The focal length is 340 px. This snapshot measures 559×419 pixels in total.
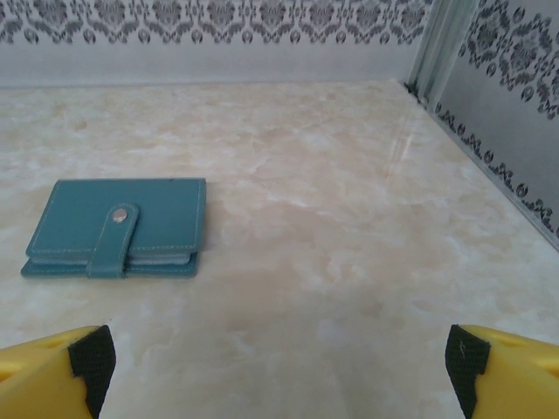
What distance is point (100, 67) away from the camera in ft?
1.337

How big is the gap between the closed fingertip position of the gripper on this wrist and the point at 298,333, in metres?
0.108

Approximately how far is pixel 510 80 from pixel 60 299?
0.450m

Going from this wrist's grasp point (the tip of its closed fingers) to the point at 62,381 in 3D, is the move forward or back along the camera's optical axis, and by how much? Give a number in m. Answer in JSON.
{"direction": "back", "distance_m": 0.020}

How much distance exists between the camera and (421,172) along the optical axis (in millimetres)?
315

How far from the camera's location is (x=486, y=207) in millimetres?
285

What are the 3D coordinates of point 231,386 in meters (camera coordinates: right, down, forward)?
(-0.024, 0.088, 0.173)

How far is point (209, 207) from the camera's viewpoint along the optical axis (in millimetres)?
264

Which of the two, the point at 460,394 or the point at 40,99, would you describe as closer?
the point at 460,394

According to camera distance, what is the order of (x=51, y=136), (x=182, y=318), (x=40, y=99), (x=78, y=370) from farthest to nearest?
1. (x=40, y=99)
2. (x=51, y=136)
3. (x=182, y=318)
4. (x=78, y=370)

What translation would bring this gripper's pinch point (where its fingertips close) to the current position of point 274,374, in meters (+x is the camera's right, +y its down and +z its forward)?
(-0.003, 0.049, 0.085)

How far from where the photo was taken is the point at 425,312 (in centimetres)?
21.0

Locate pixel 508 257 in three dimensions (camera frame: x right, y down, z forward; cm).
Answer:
(16.7, 3.2, 24.7)

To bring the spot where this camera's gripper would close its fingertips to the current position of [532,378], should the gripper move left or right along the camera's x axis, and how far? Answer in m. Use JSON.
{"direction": "right", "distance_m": 0.047}

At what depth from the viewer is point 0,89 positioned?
0.371 meters

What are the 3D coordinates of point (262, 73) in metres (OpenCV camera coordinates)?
(-0.023, -0.183, 0.449)

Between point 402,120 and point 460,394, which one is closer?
point 460,394

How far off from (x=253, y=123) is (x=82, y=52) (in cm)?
22.5

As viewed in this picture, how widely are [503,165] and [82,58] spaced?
1.632 ft

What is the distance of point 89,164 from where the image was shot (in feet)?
0.955

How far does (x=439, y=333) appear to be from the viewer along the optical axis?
20.1 centimetres

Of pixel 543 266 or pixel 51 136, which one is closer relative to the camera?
pixel 543 266

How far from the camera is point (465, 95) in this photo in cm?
43.0

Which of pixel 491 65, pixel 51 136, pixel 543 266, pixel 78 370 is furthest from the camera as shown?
pixel 491 65

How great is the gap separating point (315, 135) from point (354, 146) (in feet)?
0.131

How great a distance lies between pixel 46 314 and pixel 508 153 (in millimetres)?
439

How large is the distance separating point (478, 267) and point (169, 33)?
1.307 feet
